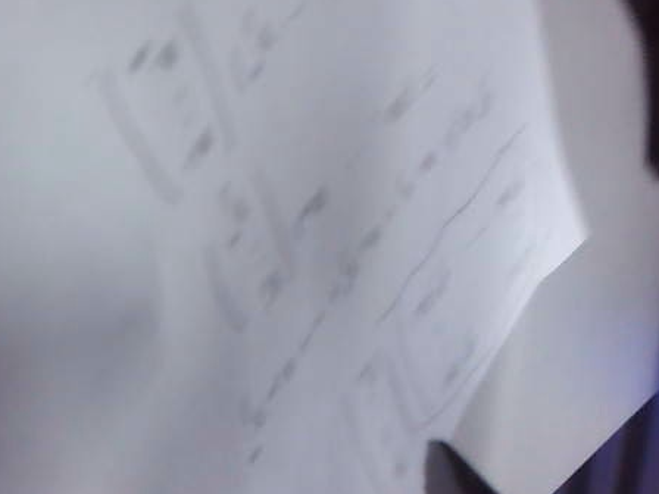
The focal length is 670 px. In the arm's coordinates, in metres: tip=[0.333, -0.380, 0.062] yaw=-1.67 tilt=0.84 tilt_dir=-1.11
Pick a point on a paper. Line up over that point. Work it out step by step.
Paper: pixel (162, 188)
Where the gripper would land: (63, 386)
Offset right in the picture ≈ 0.019 m
Offset up in the picture ≈ 0.034 m
Picture right, in the arm's axes = (cos(yaw), sin(yaw)) = (cos(-1.67), sin(-1.67)) = (-0.099, -0.995)
Picture up, in the arm's axes = (-sin(yaw), cos(yaw)) = (0.995, -0.099)
Move = offset right · picture right + offset up · picture up = 0.019 · (-0.099, -0.995) + 0.034 · (0.995, -0.099) = (0.032, -0.022) m
Goal = tip + move = (0.333, -0.380) + (0.032, -0.022) = (0.365, -0.402) m
Distance to move = √(0.032² + (-0.022)²) = 0.039 m
Lined up before moving (within 0.02 m)? 0.039 ≥ 0.02, so no
